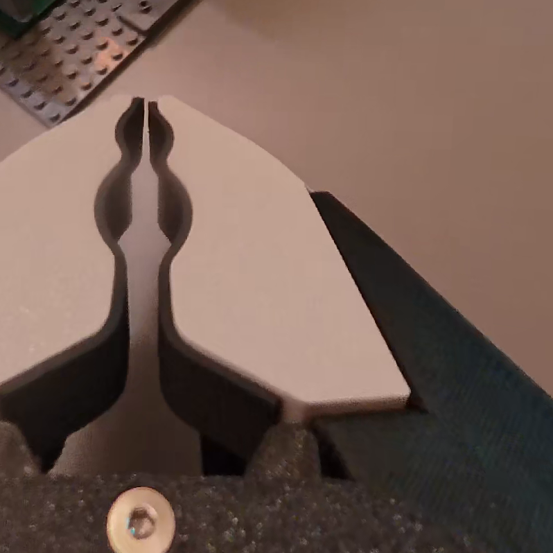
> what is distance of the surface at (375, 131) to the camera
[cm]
18.0 centimetres.
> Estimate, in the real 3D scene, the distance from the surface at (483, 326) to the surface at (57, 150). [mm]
120 millimetres.
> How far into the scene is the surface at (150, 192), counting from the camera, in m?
0.173 metres.
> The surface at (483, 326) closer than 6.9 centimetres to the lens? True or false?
False.
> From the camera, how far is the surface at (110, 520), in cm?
5.4 centimetres.
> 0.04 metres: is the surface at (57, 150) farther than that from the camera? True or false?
True.
